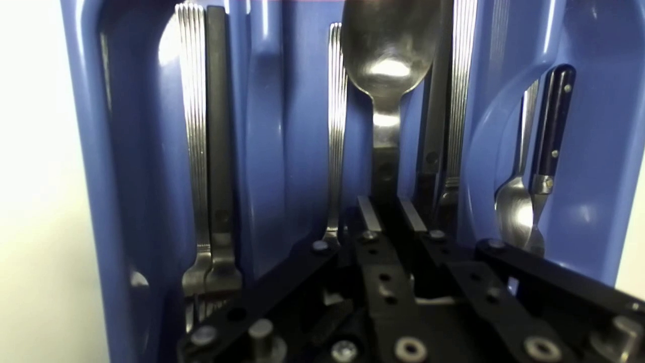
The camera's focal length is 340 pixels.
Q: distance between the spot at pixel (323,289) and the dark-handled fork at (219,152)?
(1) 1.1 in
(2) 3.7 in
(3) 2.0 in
(2) 3.7 in

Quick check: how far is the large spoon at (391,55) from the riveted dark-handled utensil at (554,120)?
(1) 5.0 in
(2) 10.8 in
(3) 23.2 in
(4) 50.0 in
(1) 5.0 in

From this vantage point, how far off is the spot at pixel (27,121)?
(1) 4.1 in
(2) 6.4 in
(2) 6.4 in

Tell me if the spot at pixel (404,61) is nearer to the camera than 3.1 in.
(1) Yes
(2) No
(2) No

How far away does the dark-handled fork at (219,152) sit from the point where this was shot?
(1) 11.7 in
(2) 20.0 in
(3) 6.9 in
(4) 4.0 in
(3) 6.9 in

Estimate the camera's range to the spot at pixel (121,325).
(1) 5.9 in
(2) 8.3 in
(1) 5.9 in

